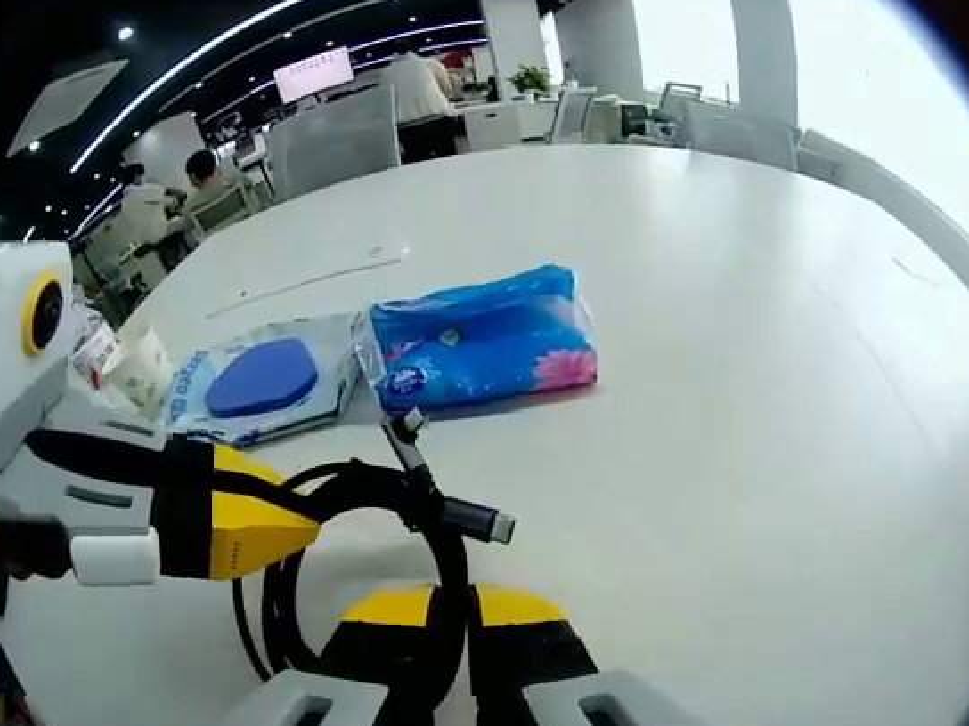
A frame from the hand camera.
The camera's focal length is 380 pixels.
physical length of the blue tissue pack - 0.131 m
less depth (the thin strip vs the blue tissue pack) - The blue tissue pack
